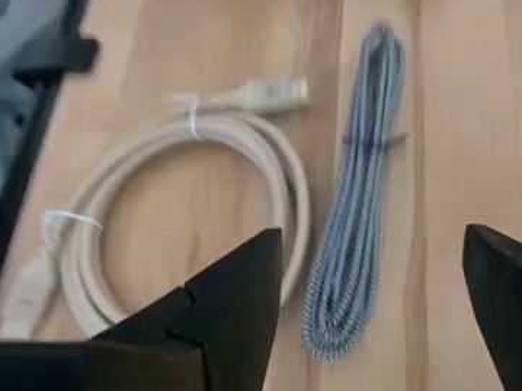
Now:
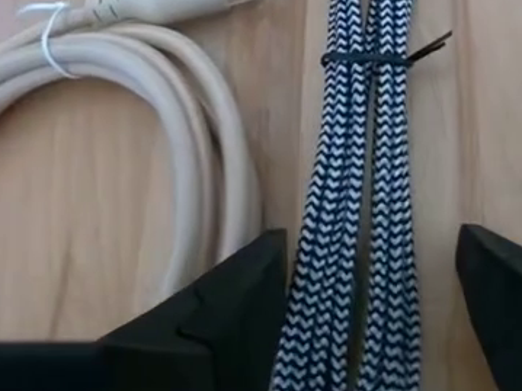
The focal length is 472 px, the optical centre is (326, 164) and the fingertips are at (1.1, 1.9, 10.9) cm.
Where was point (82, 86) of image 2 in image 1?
[202, 145]
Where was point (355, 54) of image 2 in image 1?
[360, 141]
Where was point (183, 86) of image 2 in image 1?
[271, 150]
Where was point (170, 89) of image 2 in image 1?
[264, 152]
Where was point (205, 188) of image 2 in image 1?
[287, 207]
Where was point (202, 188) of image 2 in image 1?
[286, 207]
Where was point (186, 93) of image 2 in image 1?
[273, 155]
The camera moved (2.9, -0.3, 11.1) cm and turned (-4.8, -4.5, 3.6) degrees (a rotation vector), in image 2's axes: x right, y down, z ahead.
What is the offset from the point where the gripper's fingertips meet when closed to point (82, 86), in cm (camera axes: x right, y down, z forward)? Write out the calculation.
In image 1: (202, 145)
Lens distortion: small
Without the rotation = (202, 145) rotated by (4.8, 4.5, -3.6) degrees = (238, 112)
Parallax in x = 238 - 82 = 156 px
Pixels from centre = 238 - 326 = -88 px
Depth = (focal length * move right - pixels from centre * move ahead) / parallax = (472 * 2.9 - (-88) * 11.1) / 156 = (1368.8 - (-976.8)) / 156 = 2345.6 / 156 = 15.0 cm
Right of the camera = (x - centre x) * depth / focal length = (82 - 326) * 15.0 / 472 = -7.8 cm
Down from the camera = (y - centre y) * depth / focal length = (86 - 164) * 15.0 / 472 = -2.5 cm
From the fingertips = (right, down, depth) - fingertips = (-7.8, -2.5, 15.0) - (1.1, 1.9, 10.9) = (-8.9, -4.4, 4.1) cm
Would closing now pinch that exact spot? no
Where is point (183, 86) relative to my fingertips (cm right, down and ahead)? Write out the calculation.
In image 1: (271, 150)
Lens distortion: small
Without the rotation = (271, 150) rotated by (4.8, 4.5, -3.6) degrees = (306, 113)
Parallax in x = 306 - 183 = 123 px
Pixels from centre = 306 - 326 = -20 px
Depth = (focal length * move right - pixels from centre * move ahead) / parallax = (472 * 2.9 - (-20) * 11.1) / 123 = (1368.8 - (-222)) / 123 = 1590.8 / 123 = 12.9 cm
Right of the camera = (x - centre x) * depth / focal length = (183 - 326) * 12.9 / 472 = -3.9 cm
Down from the camera = (y - centre y) * depth / focal length = (86 - 164) * 12.9 / 472 = -2.1 cm
From the fingertips = (right, down, depth) - fingertips = (-3.9, -2.1, 12.9) - (1.1, 1.9, 10.9) = (-5.0, -4.0, 2.0) cm
Would closing now pinch that exact spot? no
